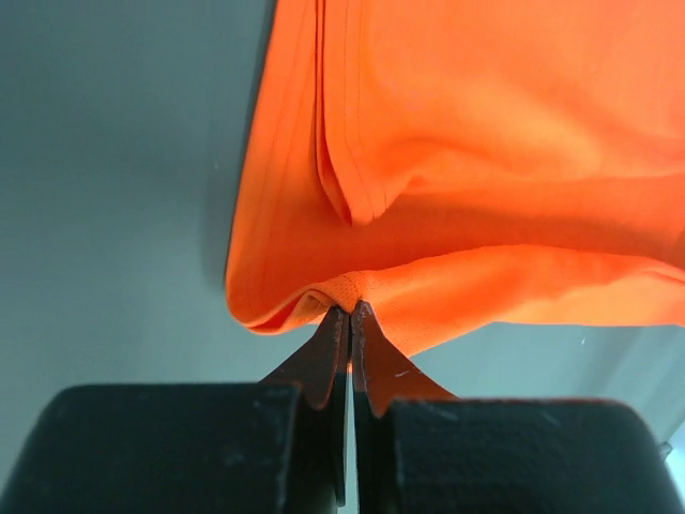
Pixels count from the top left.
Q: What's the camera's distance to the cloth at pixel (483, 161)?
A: Roughly 21.0cm.
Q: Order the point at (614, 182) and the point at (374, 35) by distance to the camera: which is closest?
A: The point at (374, 35) is nearer.
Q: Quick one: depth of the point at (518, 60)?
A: Around 19.1cm.
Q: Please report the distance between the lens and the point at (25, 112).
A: 12.4cm from the camera.
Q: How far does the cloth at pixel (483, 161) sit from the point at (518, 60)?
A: roughly 4.8cm
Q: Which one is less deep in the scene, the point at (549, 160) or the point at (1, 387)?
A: The point at (1, 387).
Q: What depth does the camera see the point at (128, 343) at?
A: 17.7cm from the camera.
